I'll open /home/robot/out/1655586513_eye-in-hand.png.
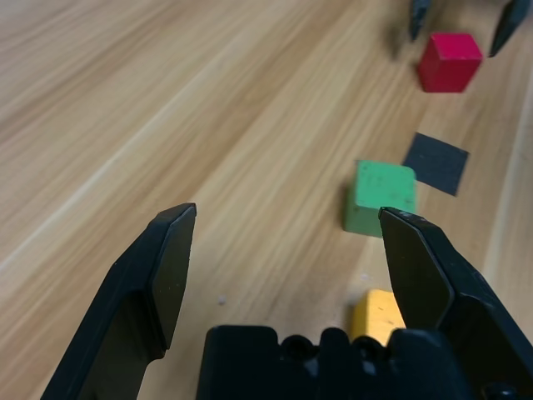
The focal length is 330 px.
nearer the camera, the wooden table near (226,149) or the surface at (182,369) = surface at (182,369)
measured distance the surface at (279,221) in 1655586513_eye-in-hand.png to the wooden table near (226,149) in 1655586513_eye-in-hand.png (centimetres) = 9
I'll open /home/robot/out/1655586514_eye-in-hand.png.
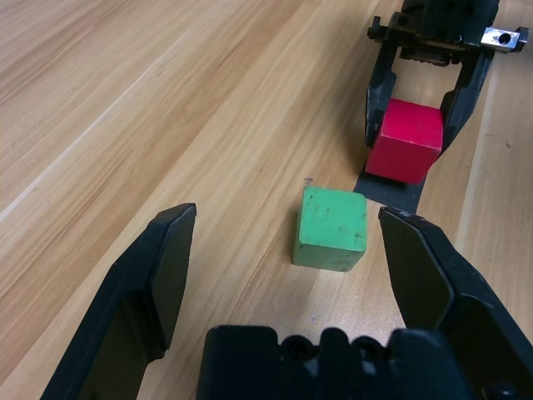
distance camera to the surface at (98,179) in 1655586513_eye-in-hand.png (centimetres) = 28
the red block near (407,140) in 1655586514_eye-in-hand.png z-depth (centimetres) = 21
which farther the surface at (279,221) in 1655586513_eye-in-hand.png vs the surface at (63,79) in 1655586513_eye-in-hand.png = surface at (63,79) in 1655586513_eye-in-hand.png
